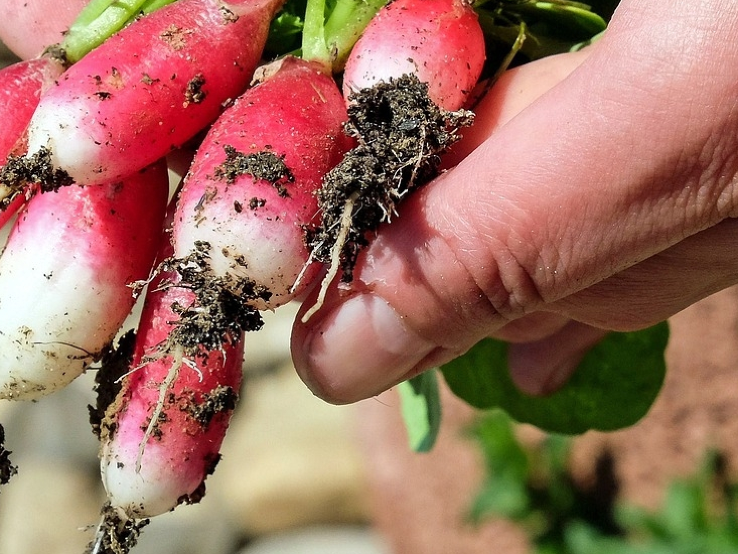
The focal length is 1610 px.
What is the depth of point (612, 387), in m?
0.323
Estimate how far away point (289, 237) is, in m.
0.237
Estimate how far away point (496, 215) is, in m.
0.229
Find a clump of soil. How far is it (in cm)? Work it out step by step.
Position in the image: (382, 164)
Edge pixels: (322, 259), (426, 86)
Size in pixels = sqrt((426 - 322)**2 + (259 - 86)**2) = 202 px
Real size ~ 2.9 cm
Depth = focal length * real size / size in pixels = 1610 * 2.9 / 202 = 23.1 cm
